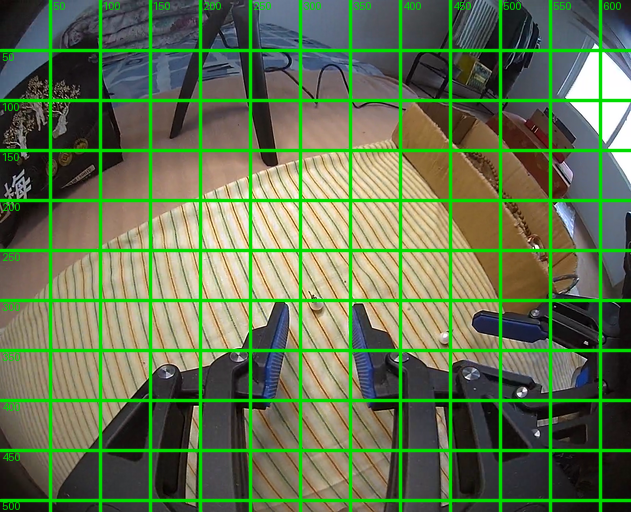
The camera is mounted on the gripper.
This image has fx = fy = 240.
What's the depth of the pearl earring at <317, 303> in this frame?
14.9 cm
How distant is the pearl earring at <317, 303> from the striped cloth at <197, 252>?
8.6 cm
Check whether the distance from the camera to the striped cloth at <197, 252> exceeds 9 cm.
yes
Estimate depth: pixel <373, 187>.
21.8 cm
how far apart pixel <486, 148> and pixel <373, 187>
23.9 cm
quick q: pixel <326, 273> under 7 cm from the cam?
no
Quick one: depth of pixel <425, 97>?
145.2 cm
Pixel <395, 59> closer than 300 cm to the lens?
yes
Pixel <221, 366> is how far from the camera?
7.0 cm
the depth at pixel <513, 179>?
25.7 cm
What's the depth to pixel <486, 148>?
28.2 cm
